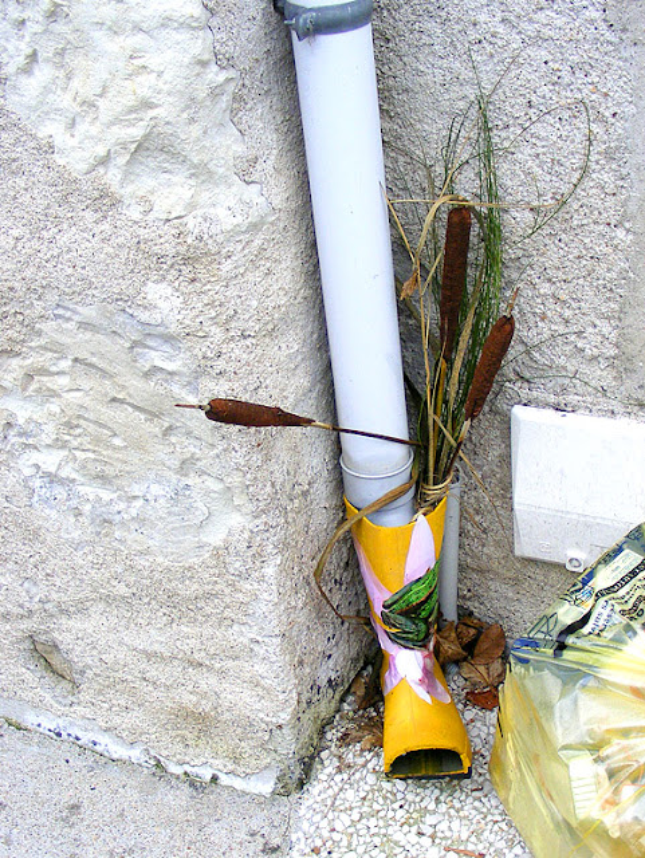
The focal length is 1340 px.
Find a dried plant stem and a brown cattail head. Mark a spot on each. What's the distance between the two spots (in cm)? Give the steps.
Dried plant stem: pixel (278, 418), depth ≈ 150.4 cm
Brown cattail head: pixel (453, 275), depth ≈ 154.6 cm
Gap in the image plane ≈ 26.1 cm
Depth gap = 154.6 − 150.4 = 4.2 cm
Distance = √(gap in the image plane² + depth gap²) = √(26.1² + 4.2²) = 26.4 cm
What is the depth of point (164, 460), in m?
1.64
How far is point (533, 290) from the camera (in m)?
1.66
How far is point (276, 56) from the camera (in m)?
1.51
